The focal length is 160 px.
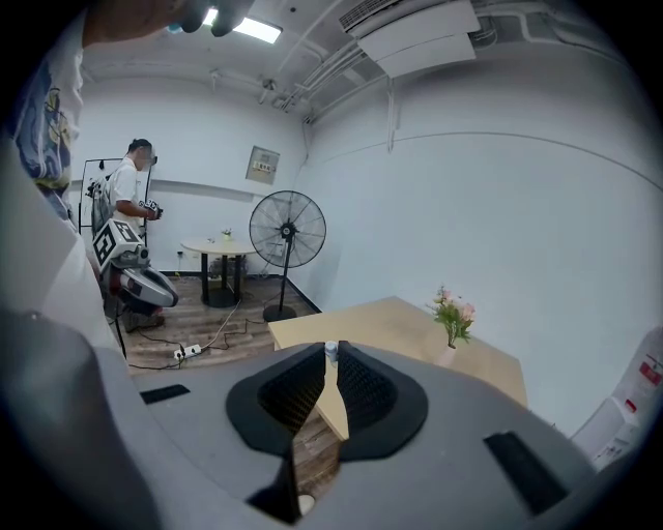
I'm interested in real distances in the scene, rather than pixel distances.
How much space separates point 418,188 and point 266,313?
198.9 centimetres

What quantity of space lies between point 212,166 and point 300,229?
1758 millimetres

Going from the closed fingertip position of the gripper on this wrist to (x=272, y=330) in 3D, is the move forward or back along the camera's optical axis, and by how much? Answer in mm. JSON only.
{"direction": "forward", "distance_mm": 442}

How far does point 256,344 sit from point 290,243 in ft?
3.43

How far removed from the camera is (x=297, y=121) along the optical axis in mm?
2087

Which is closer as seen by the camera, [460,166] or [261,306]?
[460,166]

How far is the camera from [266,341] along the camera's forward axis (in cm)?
137.2

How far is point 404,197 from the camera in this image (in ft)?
3.79

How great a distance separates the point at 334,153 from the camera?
1848 mm

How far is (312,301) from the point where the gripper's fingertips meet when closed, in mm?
2105

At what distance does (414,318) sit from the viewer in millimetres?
878

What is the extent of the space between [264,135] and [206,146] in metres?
0.89

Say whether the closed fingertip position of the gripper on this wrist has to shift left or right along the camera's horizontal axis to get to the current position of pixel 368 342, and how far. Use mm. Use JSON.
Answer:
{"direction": "right", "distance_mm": 155}

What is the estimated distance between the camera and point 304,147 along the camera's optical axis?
2328 mm

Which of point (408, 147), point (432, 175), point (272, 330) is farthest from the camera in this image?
point (408, 147)

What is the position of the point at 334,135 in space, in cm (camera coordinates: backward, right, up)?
(-185.8, 2.3, 186.8)

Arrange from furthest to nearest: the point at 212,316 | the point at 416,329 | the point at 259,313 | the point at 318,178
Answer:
1. the point at 318,178
2. the point at 259,313
3. the point at 212,316
4. the point at 416,329

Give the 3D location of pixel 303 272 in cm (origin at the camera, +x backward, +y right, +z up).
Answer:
(-234.8, -44.8, -11.4)

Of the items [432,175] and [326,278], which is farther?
[326,278]

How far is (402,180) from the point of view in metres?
1.16

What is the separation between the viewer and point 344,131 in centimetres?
169.7

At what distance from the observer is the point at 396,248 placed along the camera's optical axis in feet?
4.01

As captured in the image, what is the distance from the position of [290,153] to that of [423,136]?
2.10m

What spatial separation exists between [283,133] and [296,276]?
2419mm

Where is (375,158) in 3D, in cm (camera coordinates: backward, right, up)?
(-135.6, 42.9, 106.4)

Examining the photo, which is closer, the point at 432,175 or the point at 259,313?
the point at 432,175

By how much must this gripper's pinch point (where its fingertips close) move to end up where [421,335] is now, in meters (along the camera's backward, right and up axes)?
(-0.594, 0.462, -0.310)
